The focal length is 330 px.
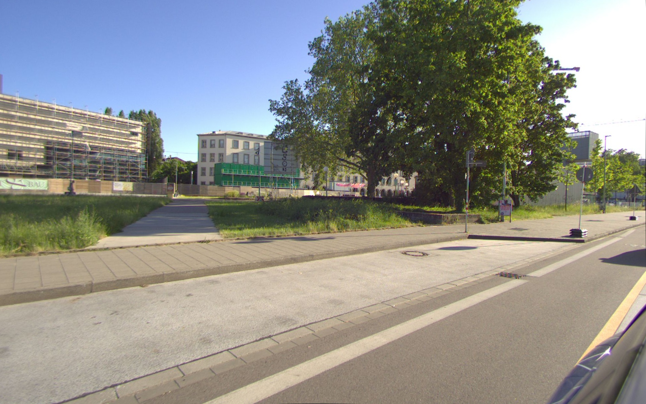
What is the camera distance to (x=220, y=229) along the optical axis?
10421 millimetres

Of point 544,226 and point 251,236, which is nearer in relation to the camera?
point 251,236

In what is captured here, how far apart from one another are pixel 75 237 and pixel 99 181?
237 feet

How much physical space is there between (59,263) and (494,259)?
9567 mm

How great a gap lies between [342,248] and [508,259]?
14.4ft

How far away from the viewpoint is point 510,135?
66.2 ft

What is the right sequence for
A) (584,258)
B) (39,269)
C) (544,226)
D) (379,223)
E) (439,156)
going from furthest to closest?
1. (439,156)
2. (544,226)
3. (379,223)
4. (584,258)
5. (39,269)

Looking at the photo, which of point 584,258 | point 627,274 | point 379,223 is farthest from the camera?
point 379,223

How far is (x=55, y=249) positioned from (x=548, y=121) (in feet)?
123

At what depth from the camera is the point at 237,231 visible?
32.9ft

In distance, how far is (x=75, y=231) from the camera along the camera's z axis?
724 cm

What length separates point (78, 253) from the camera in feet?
21.7

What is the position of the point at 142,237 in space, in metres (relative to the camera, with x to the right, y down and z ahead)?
(-4.55, 0.97, 8.62)

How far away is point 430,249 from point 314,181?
91.1ft

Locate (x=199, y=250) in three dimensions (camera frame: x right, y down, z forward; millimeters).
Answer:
(-2631, 1116, 7346)

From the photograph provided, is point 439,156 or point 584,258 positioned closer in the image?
point 584,258

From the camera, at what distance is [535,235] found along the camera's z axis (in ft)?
43.1

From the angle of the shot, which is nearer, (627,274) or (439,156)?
(627,274)

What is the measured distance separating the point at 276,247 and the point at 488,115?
49.1ft

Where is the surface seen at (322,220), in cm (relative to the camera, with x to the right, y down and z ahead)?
(14, 78, 1240)

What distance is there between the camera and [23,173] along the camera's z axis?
6873cm

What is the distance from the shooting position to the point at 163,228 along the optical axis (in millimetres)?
10494

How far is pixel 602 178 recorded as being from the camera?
4241 cm
